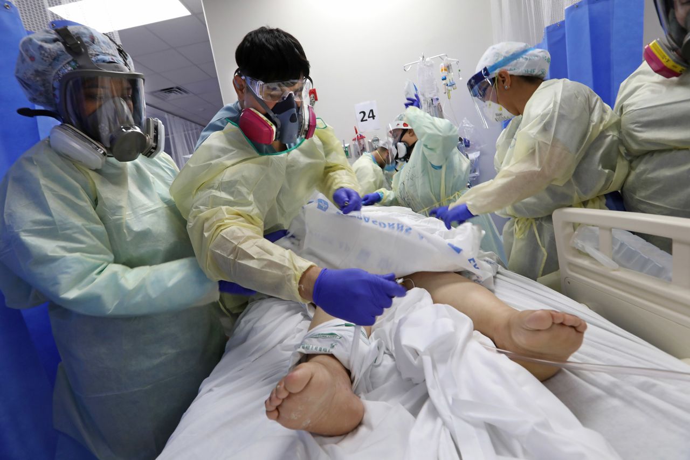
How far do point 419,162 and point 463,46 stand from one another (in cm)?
126

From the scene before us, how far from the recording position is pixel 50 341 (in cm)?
122

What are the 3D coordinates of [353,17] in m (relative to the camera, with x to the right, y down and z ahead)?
(0.07, -1.77, 2.83)

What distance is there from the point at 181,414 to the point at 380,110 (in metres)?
2.65

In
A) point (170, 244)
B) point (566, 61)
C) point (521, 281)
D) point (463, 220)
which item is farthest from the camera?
point (566, 61)

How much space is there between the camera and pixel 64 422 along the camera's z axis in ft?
3.37

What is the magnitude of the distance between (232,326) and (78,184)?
68cm

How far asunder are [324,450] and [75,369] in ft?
2.50

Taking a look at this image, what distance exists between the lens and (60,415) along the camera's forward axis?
1030 mm

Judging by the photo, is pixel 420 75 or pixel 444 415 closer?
pixel 444 415

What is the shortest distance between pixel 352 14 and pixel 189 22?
162 cm

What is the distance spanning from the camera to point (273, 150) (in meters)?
1.10

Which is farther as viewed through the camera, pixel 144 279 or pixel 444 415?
pixel 144 279

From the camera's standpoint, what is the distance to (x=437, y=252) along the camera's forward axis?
3.64 feet

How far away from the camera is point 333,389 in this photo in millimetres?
658

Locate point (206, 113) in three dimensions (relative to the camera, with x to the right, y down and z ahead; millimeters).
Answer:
(-2896, -2434, 7117)

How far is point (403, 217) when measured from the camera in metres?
1.39

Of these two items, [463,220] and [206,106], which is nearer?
[463,220]

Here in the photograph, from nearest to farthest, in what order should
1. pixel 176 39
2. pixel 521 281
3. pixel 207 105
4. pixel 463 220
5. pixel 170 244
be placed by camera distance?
pixel 170 244
pixel 521 281
pixel 463 220
pixel 176 39
pixel 207 105

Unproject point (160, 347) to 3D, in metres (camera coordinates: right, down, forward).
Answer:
(-0.52, 0.33, 0.97)

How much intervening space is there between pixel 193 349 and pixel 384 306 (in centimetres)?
65

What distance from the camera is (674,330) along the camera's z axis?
2.58 feet

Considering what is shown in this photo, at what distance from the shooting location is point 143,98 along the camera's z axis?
1.02 metres
